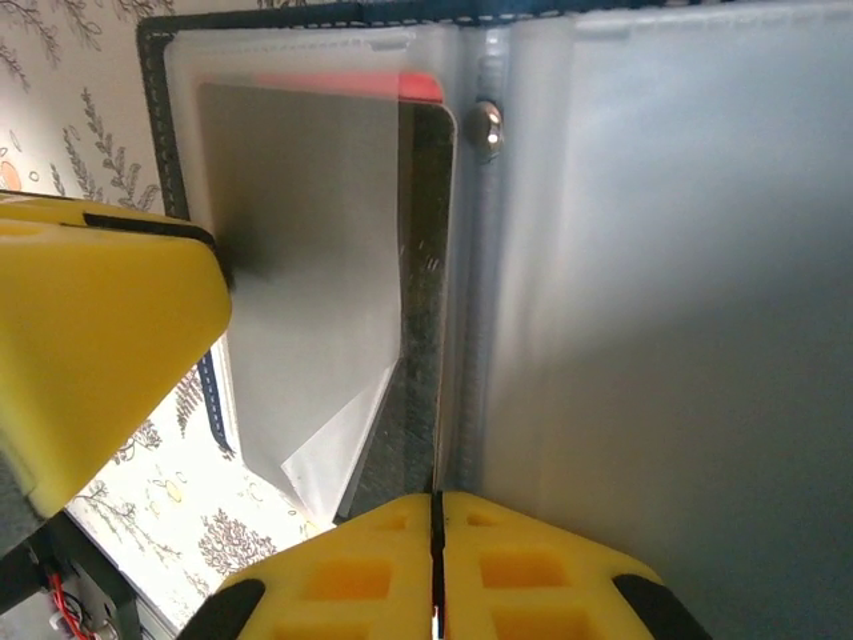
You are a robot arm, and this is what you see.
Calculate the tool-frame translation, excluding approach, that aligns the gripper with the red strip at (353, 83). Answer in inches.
0.5 in to the left, 2.8 in up
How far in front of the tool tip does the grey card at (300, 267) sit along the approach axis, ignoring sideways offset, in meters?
0.026 m
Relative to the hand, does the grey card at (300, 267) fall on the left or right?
Left
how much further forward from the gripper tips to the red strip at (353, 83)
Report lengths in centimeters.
1.7 cm
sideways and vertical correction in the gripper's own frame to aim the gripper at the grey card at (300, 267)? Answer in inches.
1.0 in to the left, 1.5 in up
